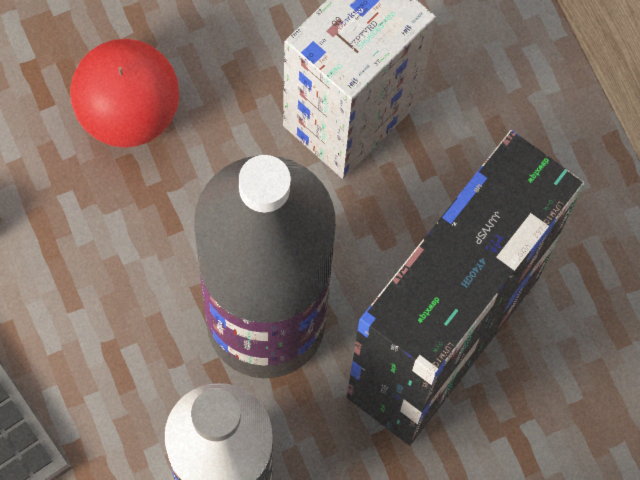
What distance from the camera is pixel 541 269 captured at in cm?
136.2

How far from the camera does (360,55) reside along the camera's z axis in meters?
1.279

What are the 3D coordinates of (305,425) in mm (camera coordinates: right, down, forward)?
(-11, 135, 1364)

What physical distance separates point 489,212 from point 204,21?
369 mm

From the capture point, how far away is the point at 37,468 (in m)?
1.333

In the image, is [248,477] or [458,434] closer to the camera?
[248,477]

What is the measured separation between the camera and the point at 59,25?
1.456 meters

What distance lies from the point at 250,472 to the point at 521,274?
220 millimetres

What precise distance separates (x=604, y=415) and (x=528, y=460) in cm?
6.6

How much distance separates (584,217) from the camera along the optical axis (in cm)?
141.8

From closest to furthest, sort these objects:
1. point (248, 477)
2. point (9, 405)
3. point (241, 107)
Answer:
point (248, 477)
point (9, 405)
point (241, 107)

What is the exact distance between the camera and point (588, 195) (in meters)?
1.424

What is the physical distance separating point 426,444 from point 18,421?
0.294 m

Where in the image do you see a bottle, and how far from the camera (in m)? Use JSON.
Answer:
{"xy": [265, 263], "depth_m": 1.137}

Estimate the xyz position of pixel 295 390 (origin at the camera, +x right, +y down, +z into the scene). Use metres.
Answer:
(-0.018, 0.110, 1.372)

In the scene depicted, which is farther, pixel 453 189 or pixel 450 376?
pixel 453 189

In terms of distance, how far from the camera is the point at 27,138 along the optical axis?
142.7 cm

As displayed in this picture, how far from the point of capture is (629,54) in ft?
8.033
